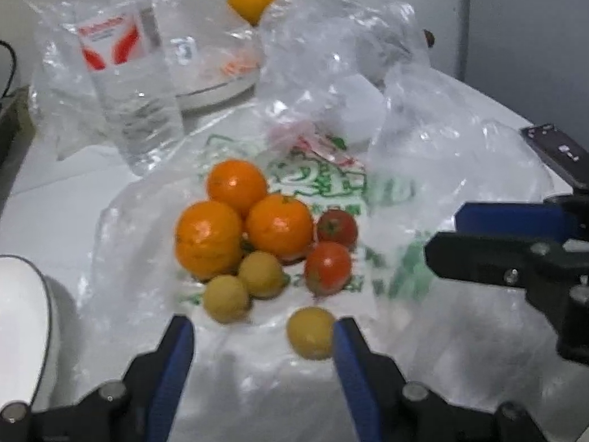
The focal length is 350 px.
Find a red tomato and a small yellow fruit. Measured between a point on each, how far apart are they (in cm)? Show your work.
Red tomato: pixel (326, 268), depth ≈ 17.9 cm
Small yellow fruit: pixel (226, 298), depth ≈ 17.5 cm
Offset in the image plane ≈ 5.4 cm
Depth offset = 17.9 - 17.5 = 0.4 cm
Straight-line distance = sqrt(offset in the image plane^2 + depth offset^2) = sqrt(5.4^2 + 0.4^2) = 5.4 cm
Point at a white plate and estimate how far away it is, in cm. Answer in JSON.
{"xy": [0, 306], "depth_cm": 20.2}
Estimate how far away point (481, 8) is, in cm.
40.2
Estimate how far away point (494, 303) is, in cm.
16.1
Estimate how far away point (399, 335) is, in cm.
16.5
